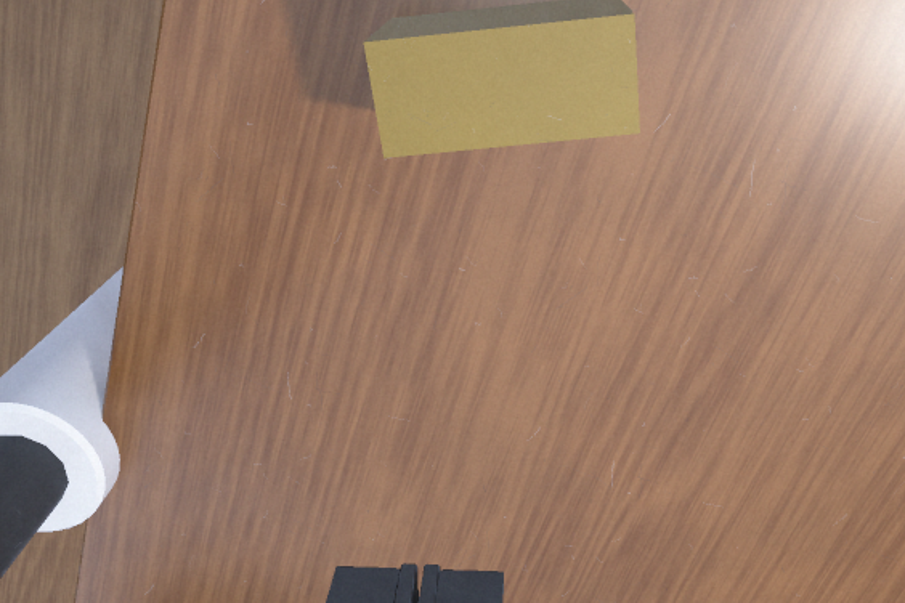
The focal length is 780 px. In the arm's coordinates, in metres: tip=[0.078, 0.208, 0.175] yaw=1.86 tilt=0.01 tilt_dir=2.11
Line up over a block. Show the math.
Block: at (504, 76)
Where the gripper would land: (496, 99)
Offset right in the image ≈ 0.003 m
Offset up in the image ≈ 0.010 m
Image right, in the arm's axes = (cos(yaw), sin(yaw)) = (cos(1.86), sin(1.86)) = (-0.285, 0.958)
Image up, in the arm's axes = (-sin(yaw), cos(yaw)) = (-0.958, -0.285)
Move = offset right · image right + offset up · image up = 0.003 · (-0.285, 0.958) + 0.010 · (-0.958, -0.285) = (-0.010, 0.000) m
New position = tip + move = (0.078, 0.208) + (-0.010, 0.000) = (0.068, 0.208) m
Distance to move = √((-0.010)² + 0.000²) = 0.010 m
Already lined up (within 0.02 m)? 0.010 < 0.02, so yes
